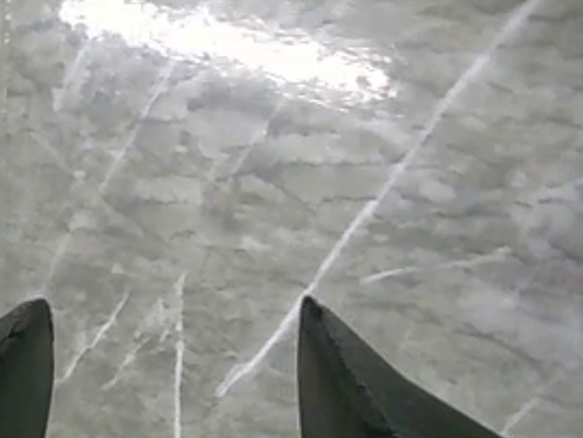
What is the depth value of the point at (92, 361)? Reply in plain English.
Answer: The camera sees the point at (92, 361) at a depth of 12.9 in.
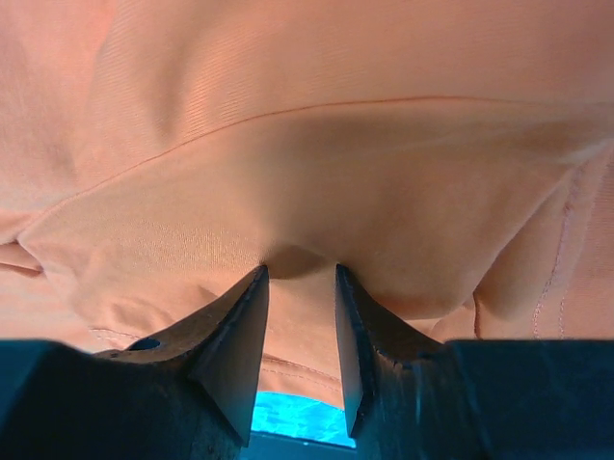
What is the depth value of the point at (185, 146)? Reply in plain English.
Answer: The camera sees the point at (185, 146) at a depth of 4.7 in.
